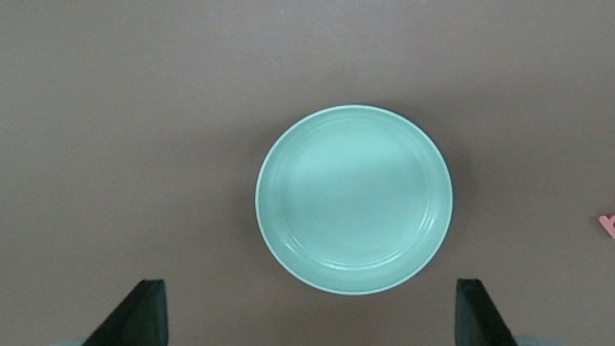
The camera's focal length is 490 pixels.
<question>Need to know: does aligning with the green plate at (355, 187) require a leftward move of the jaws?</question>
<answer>no</answer>
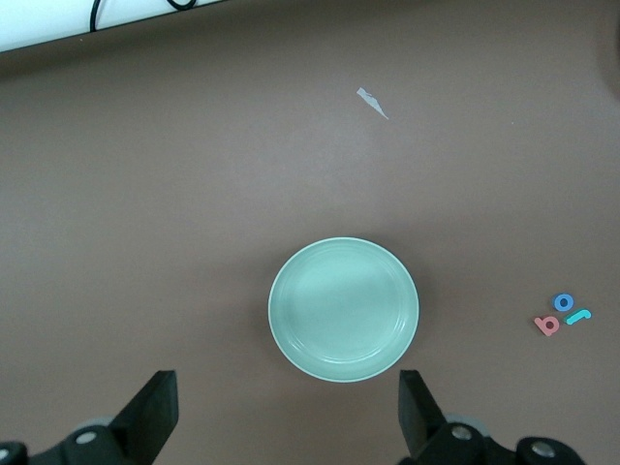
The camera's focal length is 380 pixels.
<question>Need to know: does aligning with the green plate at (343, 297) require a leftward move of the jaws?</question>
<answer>no</answer>
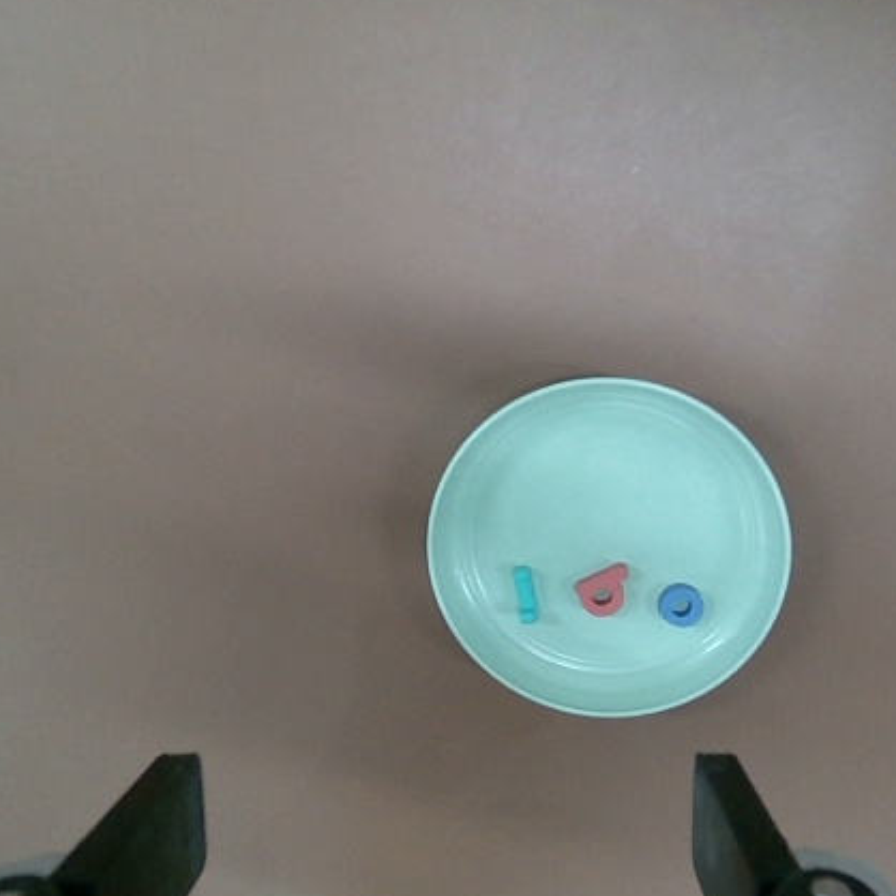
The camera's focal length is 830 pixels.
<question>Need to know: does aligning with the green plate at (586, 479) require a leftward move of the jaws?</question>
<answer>no</answer>
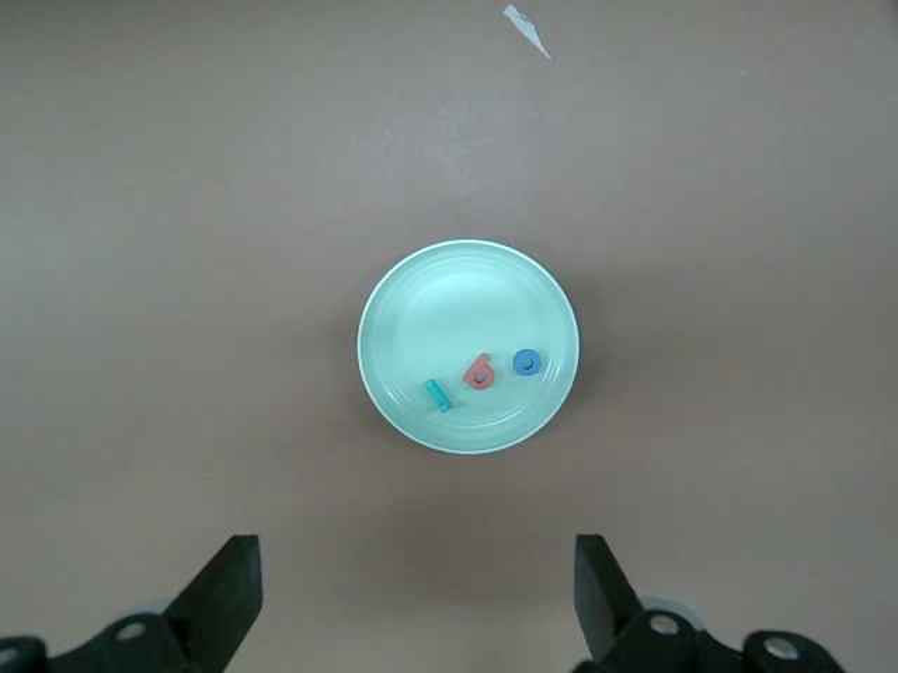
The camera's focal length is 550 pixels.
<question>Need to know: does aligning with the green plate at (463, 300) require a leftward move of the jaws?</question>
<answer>no</answer>
